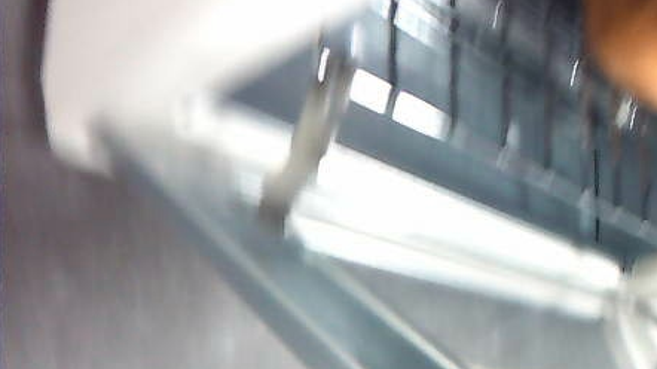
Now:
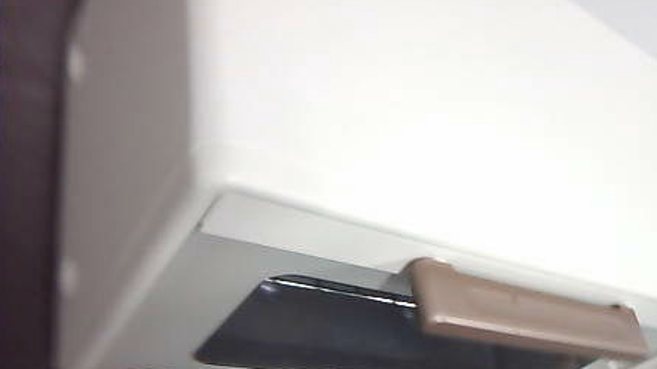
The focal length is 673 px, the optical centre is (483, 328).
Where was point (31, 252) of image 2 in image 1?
out of view
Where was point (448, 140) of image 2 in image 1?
out of view
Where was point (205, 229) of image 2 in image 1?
out of view
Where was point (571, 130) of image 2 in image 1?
out of view
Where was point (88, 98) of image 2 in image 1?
out of view
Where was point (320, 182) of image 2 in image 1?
out of view
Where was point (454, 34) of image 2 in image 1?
out of view
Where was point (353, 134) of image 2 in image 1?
out of view
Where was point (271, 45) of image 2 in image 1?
out of view
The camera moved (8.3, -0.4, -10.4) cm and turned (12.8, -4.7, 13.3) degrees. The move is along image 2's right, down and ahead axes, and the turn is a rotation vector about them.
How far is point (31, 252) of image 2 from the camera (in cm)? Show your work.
Match in image 1: out of view, so can't triangulate
Estimated depth ≈ 34.5 cm
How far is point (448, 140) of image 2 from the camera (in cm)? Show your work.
Match in image 1: out of view, so can't triangulate
Estimated depth ≈ 26.4 cm
